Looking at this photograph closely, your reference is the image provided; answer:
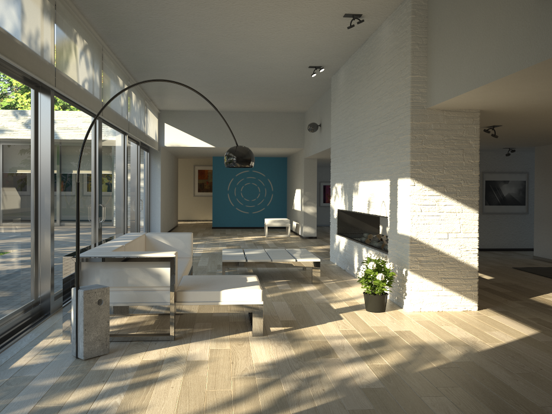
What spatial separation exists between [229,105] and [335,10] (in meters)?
6.36

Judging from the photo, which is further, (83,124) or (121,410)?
(83,124)

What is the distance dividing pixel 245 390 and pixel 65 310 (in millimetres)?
1759

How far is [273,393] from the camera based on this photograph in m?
3.01

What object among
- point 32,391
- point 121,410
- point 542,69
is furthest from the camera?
point 542,69

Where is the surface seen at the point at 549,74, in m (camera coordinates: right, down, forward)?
(1.86, -0.90, 3.58)

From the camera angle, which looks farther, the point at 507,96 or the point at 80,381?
the point at 507,96

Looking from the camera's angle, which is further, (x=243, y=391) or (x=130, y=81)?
(x=130, y=81)

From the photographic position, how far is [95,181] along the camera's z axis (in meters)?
6.58

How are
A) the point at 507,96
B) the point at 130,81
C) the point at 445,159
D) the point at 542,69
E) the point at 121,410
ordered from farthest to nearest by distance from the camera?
the point at 130,81
the point at 445,159
the point at 507,96
the point at 542,69
the point at 121,410

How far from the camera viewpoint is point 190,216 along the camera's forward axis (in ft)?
64.6

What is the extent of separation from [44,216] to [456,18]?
13.2 feet

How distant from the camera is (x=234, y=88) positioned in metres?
9.68

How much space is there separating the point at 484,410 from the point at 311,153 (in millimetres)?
9165

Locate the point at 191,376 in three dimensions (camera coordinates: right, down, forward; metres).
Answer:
(-0.52, 1.05, 3.26)

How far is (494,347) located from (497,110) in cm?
237

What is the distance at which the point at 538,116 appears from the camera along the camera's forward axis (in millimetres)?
5530

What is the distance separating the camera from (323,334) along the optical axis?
4263 millimetres

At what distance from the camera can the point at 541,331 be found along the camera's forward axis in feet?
14.5

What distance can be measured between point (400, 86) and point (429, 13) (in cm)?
73

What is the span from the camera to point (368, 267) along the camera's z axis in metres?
5.02

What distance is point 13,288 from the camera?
14.0 feet

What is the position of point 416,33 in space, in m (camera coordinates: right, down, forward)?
(1.34, -1.66, 5.01)
